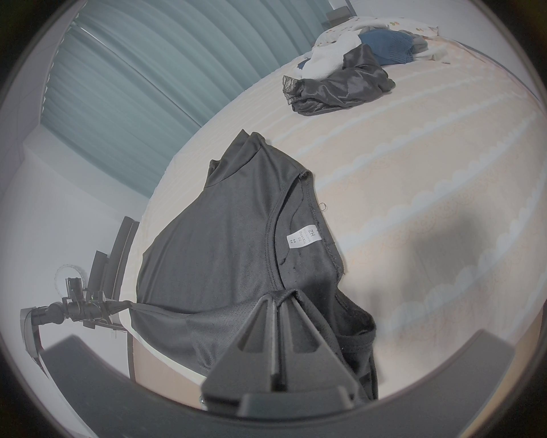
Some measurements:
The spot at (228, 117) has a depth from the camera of 24.6 inches.
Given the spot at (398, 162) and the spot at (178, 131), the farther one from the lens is the spot at (178, 131).
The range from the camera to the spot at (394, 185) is 4.7 inches.
